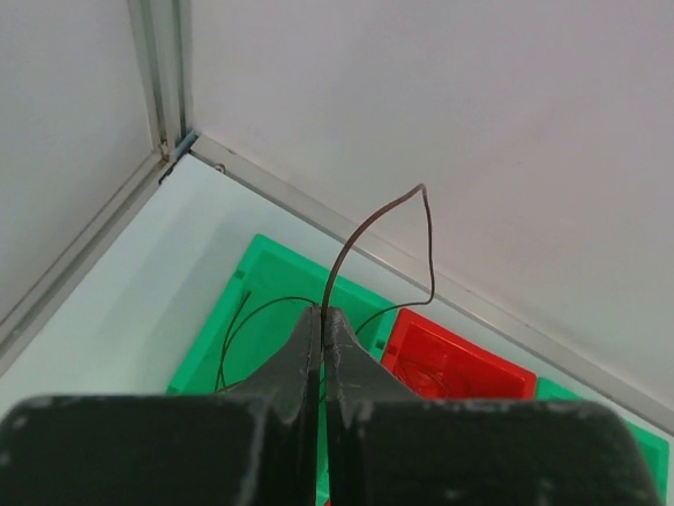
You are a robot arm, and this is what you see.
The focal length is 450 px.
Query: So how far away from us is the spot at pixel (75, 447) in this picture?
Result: The spot at pixel (75, 447) appears at a camera distance of 3.2cm.
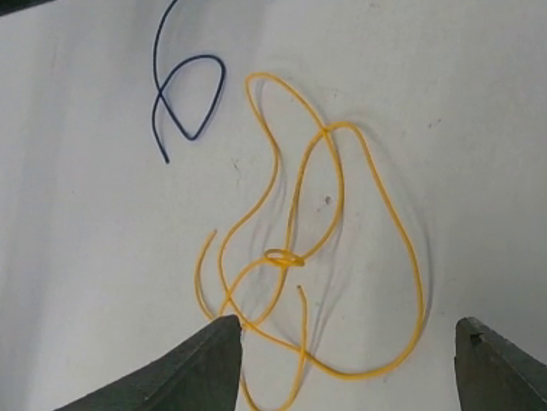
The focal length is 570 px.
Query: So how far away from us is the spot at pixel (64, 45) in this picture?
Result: The spot at pixel (64, 45) appears at a camera distance of 49.3cm.
